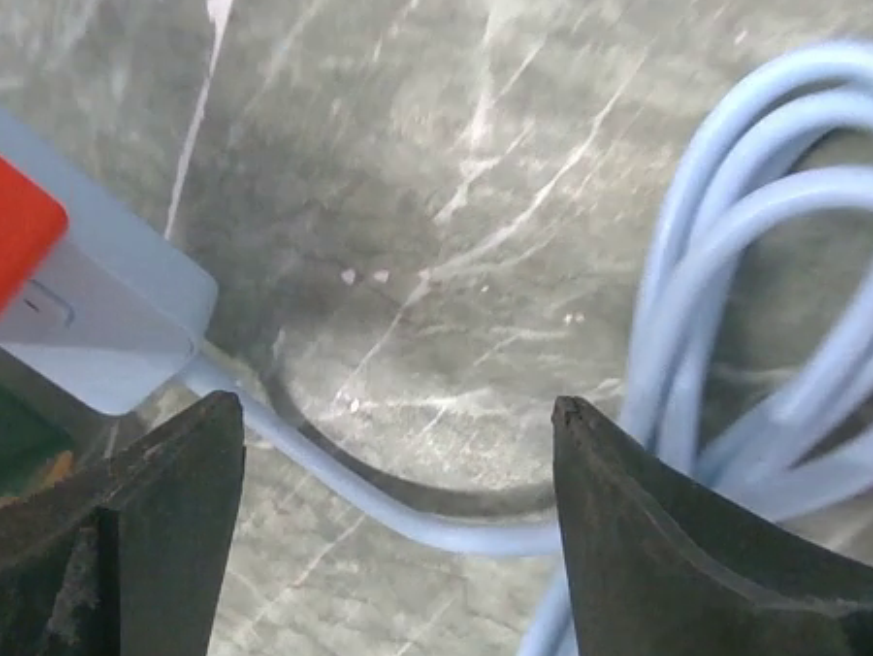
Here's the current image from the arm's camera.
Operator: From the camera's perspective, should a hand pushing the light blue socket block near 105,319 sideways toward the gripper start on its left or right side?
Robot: Left.
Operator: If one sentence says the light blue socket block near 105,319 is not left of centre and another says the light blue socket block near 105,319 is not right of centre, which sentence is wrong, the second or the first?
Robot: The first.
